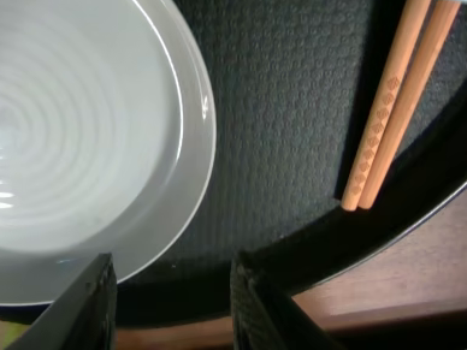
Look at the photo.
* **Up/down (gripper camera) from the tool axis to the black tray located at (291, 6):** up
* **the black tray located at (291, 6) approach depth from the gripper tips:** 8.6 centimeters
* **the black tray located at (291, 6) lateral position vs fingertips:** 4.5 centimeters right
